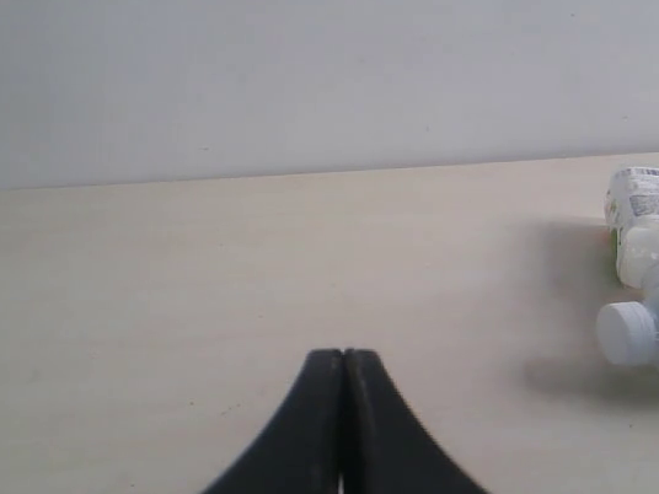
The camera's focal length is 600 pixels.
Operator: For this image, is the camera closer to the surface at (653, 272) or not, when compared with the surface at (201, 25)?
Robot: yes
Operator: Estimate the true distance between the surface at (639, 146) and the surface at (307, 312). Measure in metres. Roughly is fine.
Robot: 0.53
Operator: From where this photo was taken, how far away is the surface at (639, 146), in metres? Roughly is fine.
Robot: 0.76
